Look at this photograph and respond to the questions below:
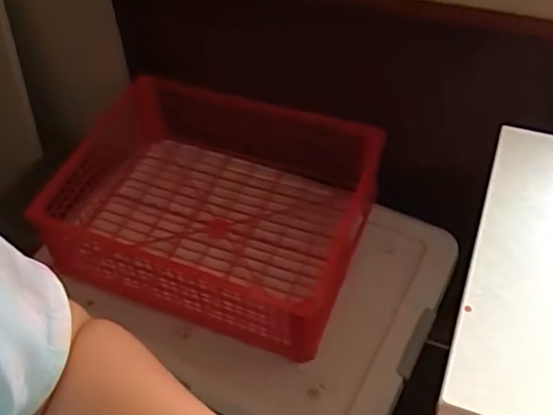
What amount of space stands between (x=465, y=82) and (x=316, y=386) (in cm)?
46.5

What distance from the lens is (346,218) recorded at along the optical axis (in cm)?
102.9

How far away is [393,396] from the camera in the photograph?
85.1 centimetres

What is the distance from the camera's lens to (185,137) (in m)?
1.124

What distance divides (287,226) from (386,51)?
13.11 inches

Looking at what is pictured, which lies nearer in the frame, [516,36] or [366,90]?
[516,36]

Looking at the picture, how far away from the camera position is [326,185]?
3.509ft

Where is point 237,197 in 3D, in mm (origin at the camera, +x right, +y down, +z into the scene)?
(-68, -17, 1071)

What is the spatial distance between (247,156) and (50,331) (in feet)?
2.636

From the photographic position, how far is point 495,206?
52.4 cm

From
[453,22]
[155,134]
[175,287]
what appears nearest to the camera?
[453,22]

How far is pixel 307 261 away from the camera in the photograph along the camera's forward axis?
3.227 ft

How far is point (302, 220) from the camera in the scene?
1.035m

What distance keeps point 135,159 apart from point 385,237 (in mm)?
466

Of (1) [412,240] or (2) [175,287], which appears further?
(1) [412,240]

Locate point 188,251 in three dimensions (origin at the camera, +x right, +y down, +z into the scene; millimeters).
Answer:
(-147, 72, 1011)

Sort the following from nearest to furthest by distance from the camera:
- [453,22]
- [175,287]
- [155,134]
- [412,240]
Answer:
[453,22] < [175,287] < [412,240] < [155,134]

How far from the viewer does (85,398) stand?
312mm

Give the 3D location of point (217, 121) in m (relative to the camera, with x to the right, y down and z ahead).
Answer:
(-0.104, -0.151, 1.070)

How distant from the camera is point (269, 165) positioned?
1099 mm

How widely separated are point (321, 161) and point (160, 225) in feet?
0.970

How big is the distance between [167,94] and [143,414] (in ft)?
2.717

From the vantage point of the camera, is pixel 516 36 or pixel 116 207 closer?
pixel 516 36
